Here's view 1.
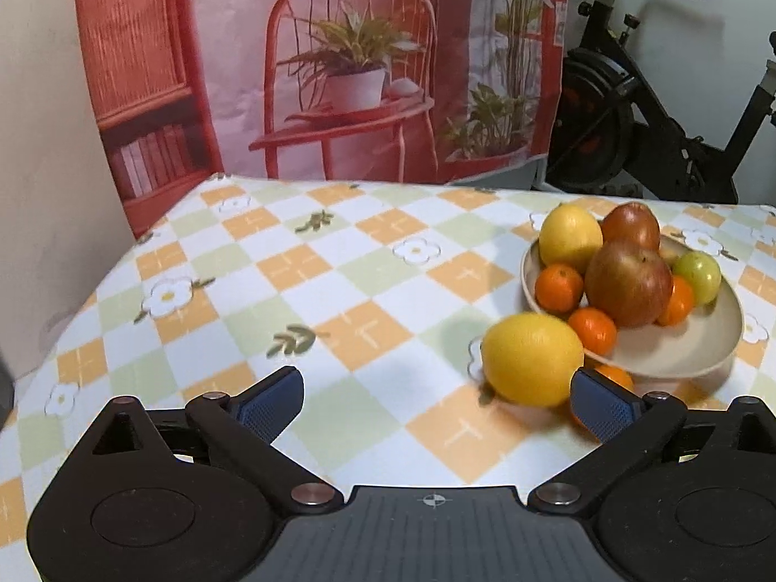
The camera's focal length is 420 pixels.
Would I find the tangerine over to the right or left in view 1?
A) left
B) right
B
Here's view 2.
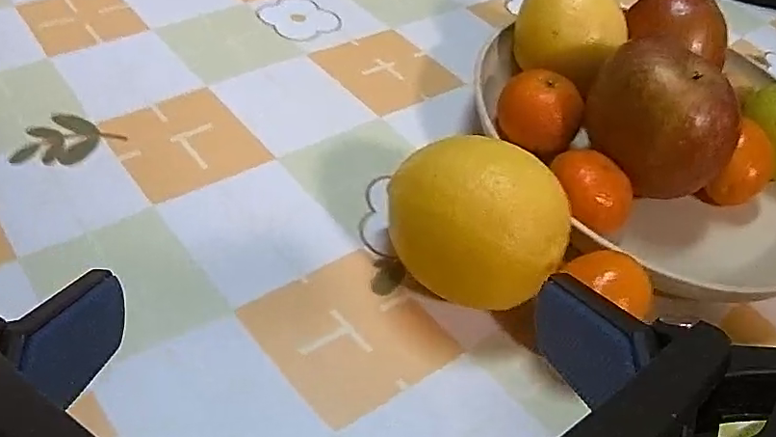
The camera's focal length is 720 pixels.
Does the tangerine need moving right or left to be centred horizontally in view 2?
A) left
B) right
A
